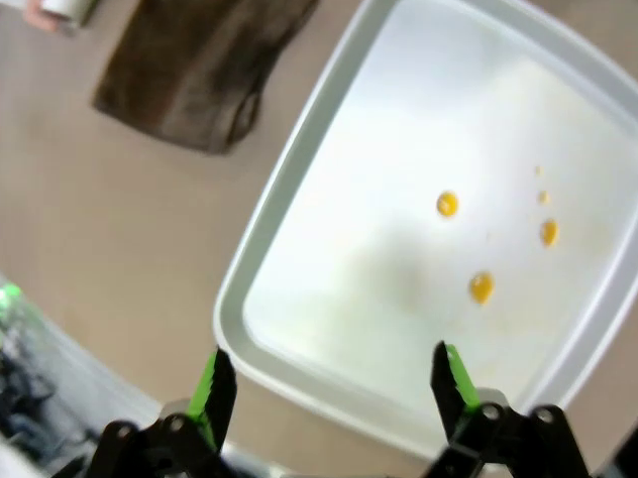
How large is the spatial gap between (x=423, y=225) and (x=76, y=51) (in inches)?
14.98

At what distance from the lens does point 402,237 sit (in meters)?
0.265

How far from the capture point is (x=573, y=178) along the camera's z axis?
0.237 m

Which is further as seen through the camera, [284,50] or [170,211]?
[170,211]

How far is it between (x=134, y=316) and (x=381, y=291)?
9.01 inches

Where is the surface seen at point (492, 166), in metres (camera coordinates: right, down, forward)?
(0.127, -0.053, 0.248)

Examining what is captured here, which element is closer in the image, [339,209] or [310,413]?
[339,209]

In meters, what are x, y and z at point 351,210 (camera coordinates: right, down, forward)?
(0.024, -0.021, 0.268)

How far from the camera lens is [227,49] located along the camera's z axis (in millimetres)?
251

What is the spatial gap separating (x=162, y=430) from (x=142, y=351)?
0.897 ft

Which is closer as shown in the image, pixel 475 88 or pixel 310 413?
pixel 475 88

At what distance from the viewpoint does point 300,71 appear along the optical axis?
0.262 m

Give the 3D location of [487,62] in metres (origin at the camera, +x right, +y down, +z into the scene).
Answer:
(0.127, -0.134, 0.237)

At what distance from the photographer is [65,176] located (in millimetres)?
311

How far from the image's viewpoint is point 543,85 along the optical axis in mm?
232

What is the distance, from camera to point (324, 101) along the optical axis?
9.64 inches

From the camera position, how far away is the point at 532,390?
0.850 feet

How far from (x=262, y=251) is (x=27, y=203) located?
29.8 centimetres

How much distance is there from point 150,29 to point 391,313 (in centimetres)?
31.6

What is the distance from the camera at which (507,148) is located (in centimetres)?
24.4

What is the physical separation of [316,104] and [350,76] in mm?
38
